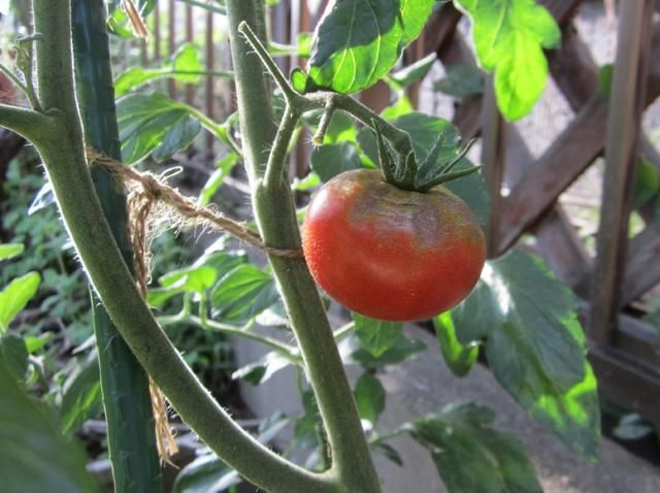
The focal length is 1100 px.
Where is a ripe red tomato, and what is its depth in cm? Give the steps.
Location: (391, 248)
Endpoints: (304, 223), (480, 270)
Size in pixels = √((480 − 304)² + (270 − 223)²) = 182 px
True size ≈ 5.8 cm
Distance from the camera = focal length × true size ÷ size in pixels = 1100 × 5.8 ÷ 182 = 35.1 cm
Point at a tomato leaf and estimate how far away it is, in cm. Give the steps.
Location: (534, 346)
Endpoints: (489, 263), (594, 457)
Size in pixels = √((594 − 489)² + (457 − 263)²) = 221 px
True size ≈ 9.3 cm
Distance from the camera = focal length × true size ÷ size in pixels = 1100 × 9.3 ÷ 221 = 46.3 cm
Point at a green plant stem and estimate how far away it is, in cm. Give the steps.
Location: (238, 333)
Endpoints: (159, 317), (299, 355)
Size in pixels = √((299 − 159)² + (355 − 317)²) = 145 px
True size ≈ 6.6 cm
Distance from the camera = focal length × true size ÷ size in pixels = 1100 × 6.6 ÷ 145 = 50.1 cm
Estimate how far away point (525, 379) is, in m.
0.459
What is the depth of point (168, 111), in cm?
47.0
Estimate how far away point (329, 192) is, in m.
0.351
